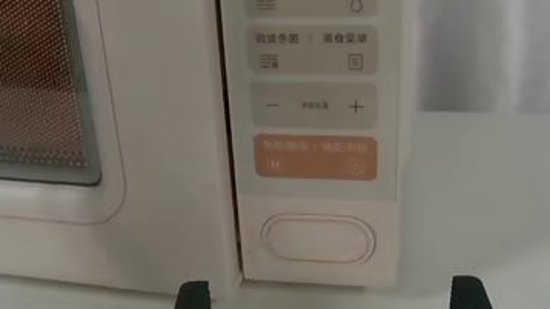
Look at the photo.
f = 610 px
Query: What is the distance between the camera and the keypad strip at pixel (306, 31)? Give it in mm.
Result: It's 268 millimetres away.
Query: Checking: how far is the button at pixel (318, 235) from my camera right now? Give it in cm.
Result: It's roughly 30.6 centimetres from the lens.
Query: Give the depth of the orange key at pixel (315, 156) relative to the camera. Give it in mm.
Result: I'd estimate 290 millimetres.
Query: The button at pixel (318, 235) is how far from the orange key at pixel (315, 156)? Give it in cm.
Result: Approximately 4.5 centimetres.
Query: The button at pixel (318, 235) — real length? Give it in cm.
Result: It comes to about 5.8 centimetres.
